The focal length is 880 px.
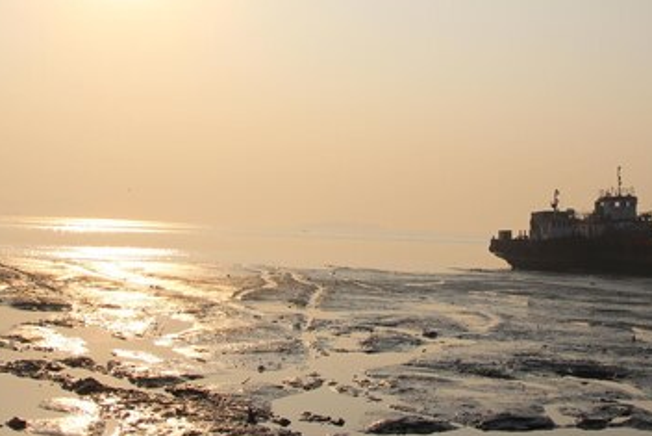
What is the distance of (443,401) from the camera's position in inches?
540

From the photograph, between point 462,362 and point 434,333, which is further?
point 434,333

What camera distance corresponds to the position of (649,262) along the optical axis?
57.9m

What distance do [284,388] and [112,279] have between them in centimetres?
2580

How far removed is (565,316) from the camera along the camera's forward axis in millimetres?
29147

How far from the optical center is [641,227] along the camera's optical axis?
64528 mm

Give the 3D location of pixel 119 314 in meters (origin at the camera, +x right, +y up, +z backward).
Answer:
(-5.67, -2.65, -25.40)

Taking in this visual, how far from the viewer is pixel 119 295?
31.3 metres

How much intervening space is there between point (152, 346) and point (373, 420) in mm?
8225

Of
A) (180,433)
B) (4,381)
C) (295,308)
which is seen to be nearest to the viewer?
(180,433)

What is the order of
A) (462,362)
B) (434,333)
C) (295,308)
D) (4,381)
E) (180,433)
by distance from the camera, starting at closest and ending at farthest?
(180,433) < (4,381) < (462,362) < (434,333) < (295,308)

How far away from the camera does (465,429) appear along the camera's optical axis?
39.2ft

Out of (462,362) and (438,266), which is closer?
(462,362)

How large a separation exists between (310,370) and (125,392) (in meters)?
3.95

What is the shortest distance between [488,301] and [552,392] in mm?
21226

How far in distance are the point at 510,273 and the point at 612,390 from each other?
4966 centimetres

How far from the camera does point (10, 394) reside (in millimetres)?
13615

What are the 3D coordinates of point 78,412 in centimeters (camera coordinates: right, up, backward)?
(-324, -256, -1228)

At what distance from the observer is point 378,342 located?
20853mm

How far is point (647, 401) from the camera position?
46.1ft

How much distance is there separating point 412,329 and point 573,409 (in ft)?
35.1

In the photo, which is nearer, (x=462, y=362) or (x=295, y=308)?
(x=462, y=362)

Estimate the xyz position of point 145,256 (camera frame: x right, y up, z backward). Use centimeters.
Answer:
(-1328, -283, -6750)
